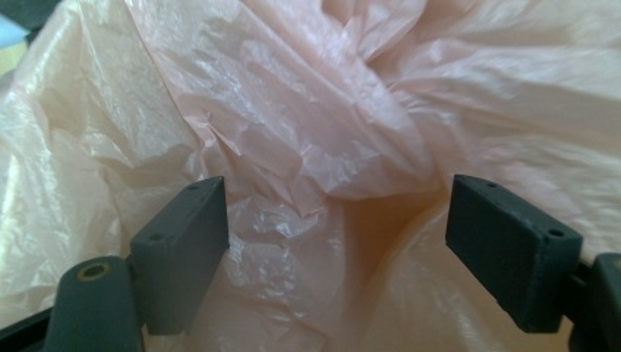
Compute the depth of the spot at (557, 302) in camera coordinates. (Unit: meters) Tell me briefly.
Answer: Its depth is about 0.068 m.
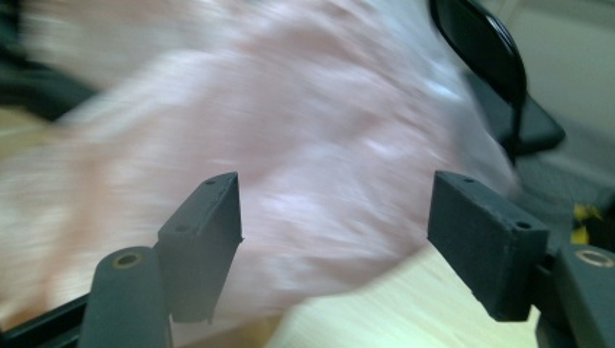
Compute the depth of the spot at (496, 224) in camera coordinates. (Unit: meters) Tell me briefly.
Answer: Its depth is about 0.073 m.
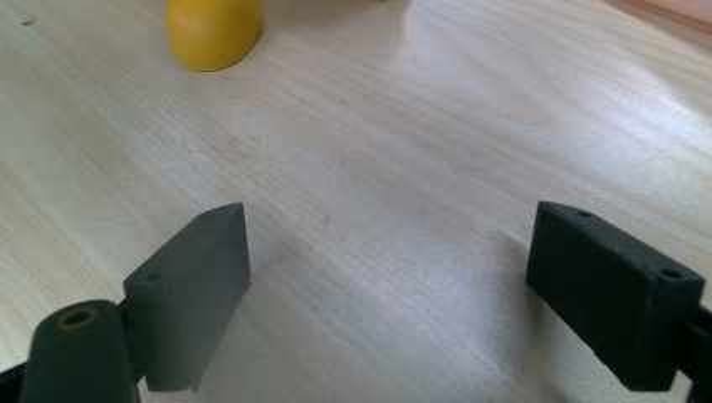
Compute the depth of the spot at (643, 353) in camera coordinates. (Unit: meters) Tell me briefly.
Answer: Its depth is about 0.061 m.
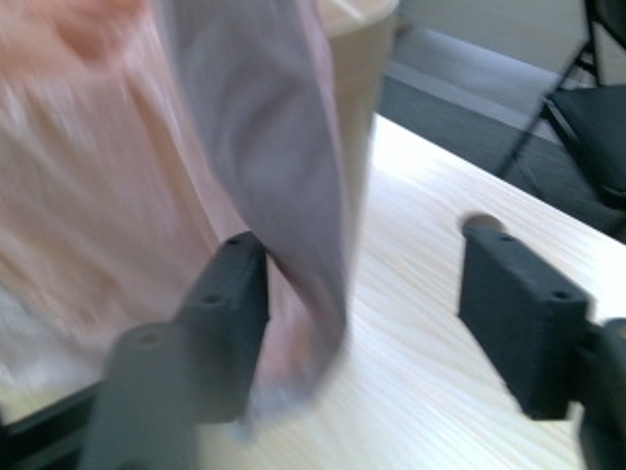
Compute the depth of the spot at (466, 110) in camera coordinates. (Unit: meters) Tell me briefly.
Answer: Its depth is about 1.712 m.
